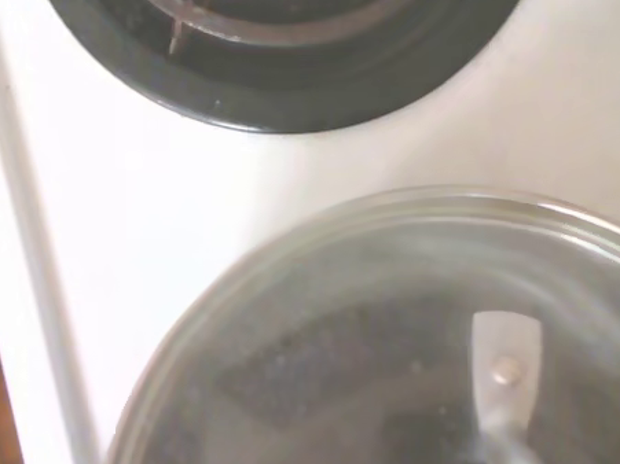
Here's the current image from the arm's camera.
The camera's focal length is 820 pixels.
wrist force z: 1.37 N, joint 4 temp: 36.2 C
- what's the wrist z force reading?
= 1.37 N
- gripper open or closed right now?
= Can't tell, no gripper fingers are visible in the photo.
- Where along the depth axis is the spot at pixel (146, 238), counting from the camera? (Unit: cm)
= 28.7
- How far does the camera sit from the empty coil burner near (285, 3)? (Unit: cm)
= 28.5
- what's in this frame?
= A white stovetop seen from above, with a coil burner in a dark drip pan at the top and a round glass lid with a metal handle bracket at the lower right.
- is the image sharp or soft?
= Soft and a bit blurry.
